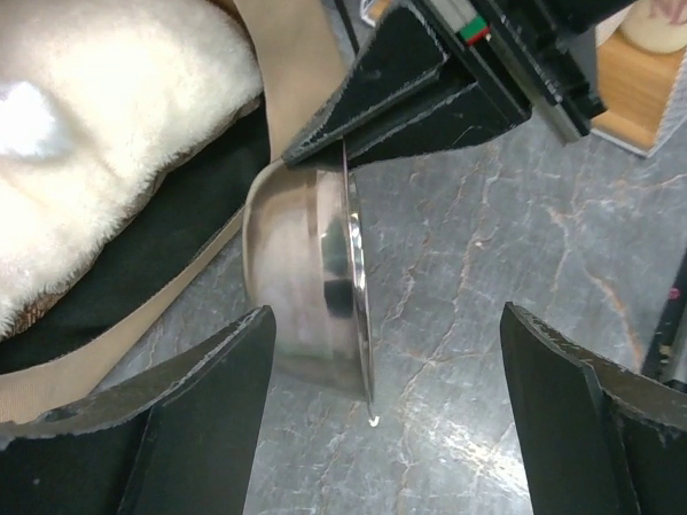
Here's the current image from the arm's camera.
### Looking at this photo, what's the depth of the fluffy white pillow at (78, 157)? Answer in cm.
Roughly 30.7 centimeters

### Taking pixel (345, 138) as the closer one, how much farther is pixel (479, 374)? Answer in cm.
Roughly 16.9 centimeters

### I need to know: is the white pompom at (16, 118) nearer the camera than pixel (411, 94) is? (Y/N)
N

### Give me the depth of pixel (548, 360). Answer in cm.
Roughly 10.2 centimeters

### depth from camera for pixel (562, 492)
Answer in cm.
Roughly 9.3 centimeters

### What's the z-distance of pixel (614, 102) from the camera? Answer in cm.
Roughly 43.4 centimeters

